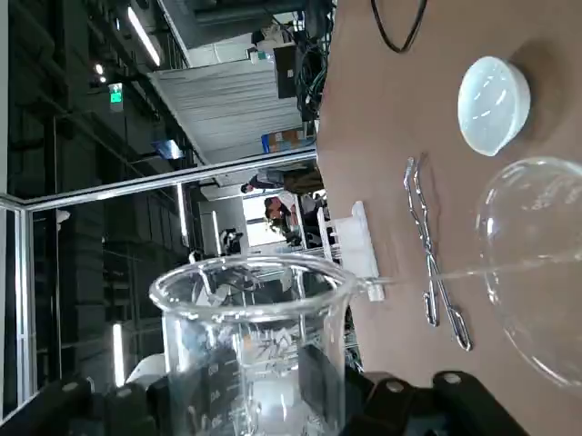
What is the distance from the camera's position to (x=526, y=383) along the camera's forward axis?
30.3 centimetres

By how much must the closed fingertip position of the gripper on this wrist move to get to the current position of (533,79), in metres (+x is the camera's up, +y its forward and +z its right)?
(0.148, 0.078, 0.169)

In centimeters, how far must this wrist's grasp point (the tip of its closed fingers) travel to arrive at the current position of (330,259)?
62.8

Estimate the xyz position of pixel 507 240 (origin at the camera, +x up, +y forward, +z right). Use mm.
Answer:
(-17, 291, 179)

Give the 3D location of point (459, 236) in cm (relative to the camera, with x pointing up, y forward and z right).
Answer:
(-1.8, 37.2, 17.7)

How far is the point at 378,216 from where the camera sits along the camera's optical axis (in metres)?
0.665

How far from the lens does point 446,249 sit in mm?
408

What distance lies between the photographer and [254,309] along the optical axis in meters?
0.097

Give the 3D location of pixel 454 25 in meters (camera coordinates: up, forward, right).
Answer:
(0.173, 0.312, 0.145)

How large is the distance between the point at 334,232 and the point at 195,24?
742mm

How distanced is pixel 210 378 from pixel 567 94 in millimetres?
250

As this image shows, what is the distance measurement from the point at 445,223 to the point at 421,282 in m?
0.135

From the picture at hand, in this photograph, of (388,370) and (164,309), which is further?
(388,370)

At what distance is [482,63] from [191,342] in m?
0.262

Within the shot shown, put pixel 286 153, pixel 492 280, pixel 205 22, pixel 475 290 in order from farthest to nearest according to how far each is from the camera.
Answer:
pixel 286 153, pixel 205 22, pixel 475 290, pixel 492 280

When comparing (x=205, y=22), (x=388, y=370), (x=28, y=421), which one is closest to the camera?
(x=28, y=421)

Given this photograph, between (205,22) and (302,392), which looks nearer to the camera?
(302,392)

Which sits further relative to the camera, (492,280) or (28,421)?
(492,280)

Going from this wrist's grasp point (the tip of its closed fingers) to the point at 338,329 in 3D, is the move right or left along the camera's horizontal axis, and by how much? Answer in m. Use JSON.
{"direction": "right", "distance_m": 0.023}

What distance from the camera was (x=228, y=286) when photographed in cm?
14.3

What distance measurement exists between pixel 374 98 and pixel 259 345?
0.541 m

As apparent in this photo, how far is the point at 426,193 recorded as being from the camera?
43.5cm

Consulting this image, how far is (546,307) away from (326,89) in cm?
80.6

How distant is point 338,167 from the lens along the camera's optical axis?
964 millimetres

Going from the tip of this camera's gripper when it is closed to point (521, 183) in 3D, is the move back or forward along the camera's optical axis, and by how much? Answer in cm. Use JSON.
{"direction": "forward", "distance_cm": 10.8}

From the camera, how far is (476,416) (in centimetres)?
8.3

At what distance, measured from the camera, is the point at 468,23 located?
291mm
